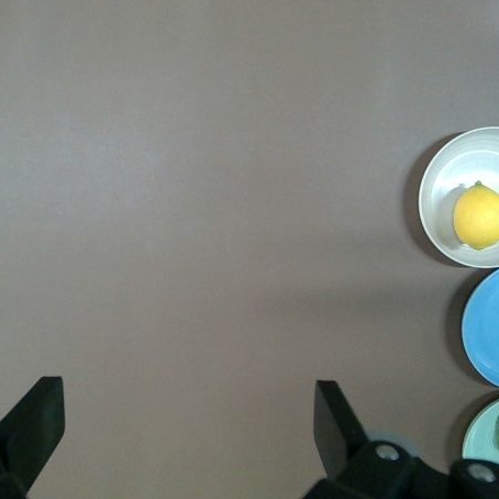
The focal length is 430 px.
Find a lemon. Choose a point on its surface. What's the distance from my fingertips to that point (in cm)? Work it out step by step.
Where the fingertips would meet: at (189, 401), depth ≈ 16.4 cm
Lemon: at (481, 217), depth ≈ 55.9 cm
Ahead = object depth − fingertip depth = 55.9 − 16.4 = 39.5 cm
Right of the fingertips ≈ 36.1 cm
Down from the fingertips ≈ -9.3 cm
Distance = √(ahead² + right² + down²) = √(39.5² + 36.1² + (-9.3)²) = 54.3 cm
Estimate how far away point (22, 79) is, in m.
0.610
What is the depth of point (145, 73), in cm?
60.7
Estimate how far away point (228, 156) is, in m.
0.617
